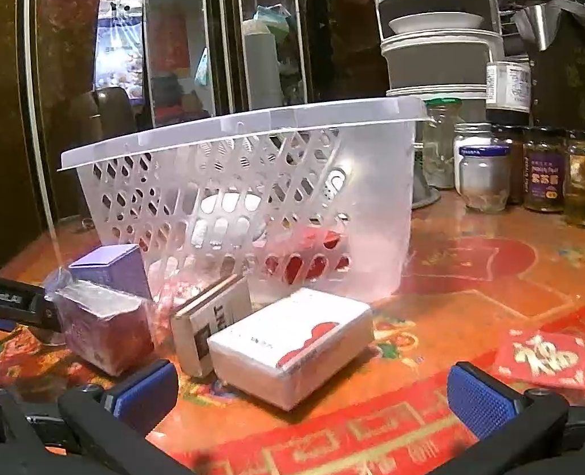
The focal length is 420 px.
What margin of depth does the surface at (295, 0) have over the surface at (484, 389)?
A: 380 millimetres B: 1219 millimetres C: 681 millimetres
B
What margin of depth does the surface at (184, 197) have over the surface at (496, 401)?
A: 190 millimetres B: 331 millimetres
A
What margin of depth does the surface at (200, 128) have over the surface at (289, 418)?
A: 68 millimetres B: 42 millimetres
A
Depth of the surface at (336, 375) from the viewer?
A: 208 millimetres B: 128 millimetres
A
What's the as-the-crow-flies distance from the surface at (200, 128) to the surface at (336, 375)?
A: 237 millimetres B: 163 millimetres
B
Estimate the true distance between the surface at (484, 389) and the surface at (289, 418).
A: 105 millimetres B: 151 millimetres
A
